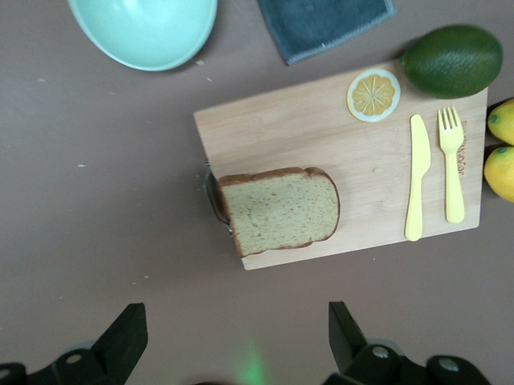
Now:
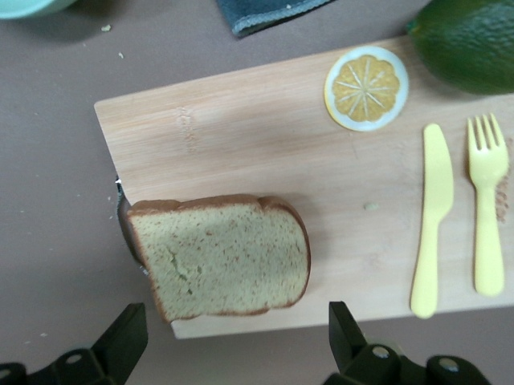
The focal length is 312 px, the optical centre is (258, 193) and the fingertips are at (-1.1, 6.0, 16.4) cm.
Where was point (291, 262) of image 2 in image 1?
[327, 209]
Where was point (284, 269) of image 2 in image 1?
[323, 214]
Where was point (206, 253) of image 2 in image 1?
[271, 208]
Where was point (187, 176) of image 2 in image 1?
[256, 157]
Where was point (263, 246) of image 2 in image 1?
[309, 200]
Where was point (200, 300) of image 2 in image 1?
[266, 239]
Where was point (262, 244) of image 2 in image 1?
[308, 198]
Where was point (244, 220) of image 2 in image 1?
[297, 184]
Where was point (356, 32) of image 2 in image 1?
[366, 57]
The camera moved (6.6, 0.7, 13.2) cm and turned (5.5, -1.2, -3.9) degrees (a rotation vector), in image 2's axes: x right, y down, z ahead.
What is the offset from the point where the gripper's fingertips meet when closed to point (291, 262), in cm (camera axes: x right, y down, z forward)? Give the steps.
In image 1: (327, 209)
Lens distortion: small
Corrected for the turn = (327, 209) rotated by (-5.5, 1.2, 3.9) degrees = (332, 244)
Disparity in x = 332 - 291 = 41 px
Pixels from centre = 332 - 258 = 74 px
Depth = (focal length * move right - pixels from centre * move ahead) / disparity = (312 * 6.6 - 74 * 13.2) / 41 = (2059.2 - 976.8) / 41 = 1082.4 / 41 = 26.4 cm
Right of the camera = (x - centre x) * depth / focal length = (291 - 258) * 26.4 / 312 = 2.8 cm
Down from the camera = (y - centre y) * depth / focal length = (262 - 193) * 26.4 / 312 = 5.8 cm
Offset = (right, down, depth) - fingertips = (2.8, 5.8, 26.4) - (-1.1, 6.0, 16.4) = (3.9, -0.2, 10.0) cm
Between the fingers? no
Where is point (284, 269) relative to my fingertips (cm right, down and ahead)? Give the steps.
In image 1: (323, 214)
Lens distortion: small
Corrected for the turn = (323, 214) rotated by (-5.5, 1.2, 3.9) degrees = (328, 249)
Disparity in x = 328 - 284 = 44 px
Pixels from centre = 328 - 258 = 70 px
Depth = (focal length * move right - pixels from centre * move ahead) / disparity = (312 * 6.6 - 70 * 13.2) / 44 = (2059.2 - 924) / 44 = 1135.2 / 44 = 25.8 cm
Right of the camera = (x - centre x) * depth / focal length = (284 - 258) * 25.8 / 312 = 2.2 cm
Down from the camera = (y - centre y) * depth / focal length = (269 - 193) * 25.8 / 312 = 6.3 cm
Offset = (right, down, depth) - fingertips = (2.2, 6.3, 25.8) - (-1.1, 6.0, 16.4) = (3.3, 0.3, 9.4) cm
Between the fingers? no
